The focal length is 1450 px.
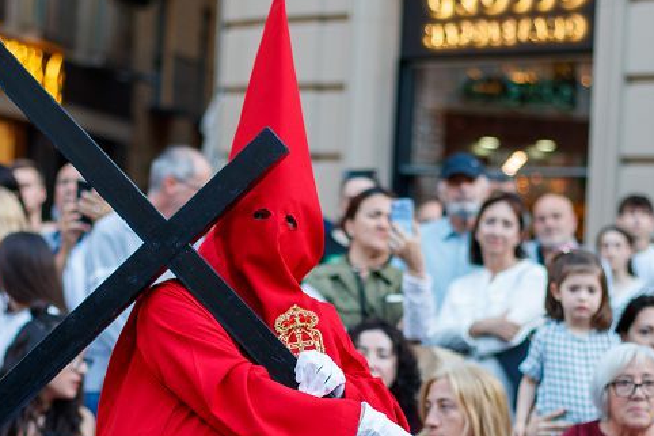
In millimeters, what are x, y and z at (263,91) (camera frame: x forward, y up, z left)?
(3876, 337, 168)

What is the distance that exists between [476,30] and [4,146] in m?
12.1

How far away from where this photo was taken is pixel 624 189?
11.1m

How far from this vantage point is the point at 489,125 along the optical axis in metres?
12.4

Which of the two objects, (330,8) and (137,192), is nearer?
(137,192)

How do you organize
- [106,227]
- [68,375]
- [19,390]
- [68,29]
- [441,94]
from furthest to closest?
[68,29] → [441,94] → [106,227] → [68,375] → [19,390]

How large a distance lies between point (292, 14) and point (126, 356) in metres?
9.40

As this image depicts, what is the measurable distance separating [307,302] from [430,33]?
8.87 m

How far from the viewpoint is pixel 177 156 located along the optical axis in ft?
22.8

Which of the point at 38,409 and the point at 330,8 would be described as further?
the point at 330,8

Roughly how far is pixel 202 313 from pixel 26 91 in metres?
0.69

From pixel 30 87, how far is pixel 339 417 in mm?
1089

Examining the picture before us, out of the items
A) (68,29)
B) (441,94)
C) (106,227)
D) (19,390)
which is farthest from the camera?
(68,29)

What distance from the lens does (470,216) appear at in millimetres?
8836

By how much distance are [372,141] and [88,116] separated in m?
12.6

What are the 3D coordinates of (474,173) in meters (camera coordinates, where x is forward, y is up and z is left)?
(9.06, 0.28, -0.92)

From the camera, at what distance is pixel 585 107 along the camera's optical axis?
38.4 feet

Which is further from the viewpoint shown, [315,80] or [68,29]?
[68,29]

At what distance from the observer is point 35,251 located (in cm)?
678

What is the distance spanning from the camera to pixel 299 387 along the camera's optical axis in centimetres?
355

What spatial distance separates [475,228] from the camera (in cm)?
783

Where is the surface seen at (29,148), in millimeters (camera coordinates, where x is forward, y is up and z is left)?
(23458, 1116, 4814)

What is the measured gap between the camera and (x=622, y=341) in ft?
21.8
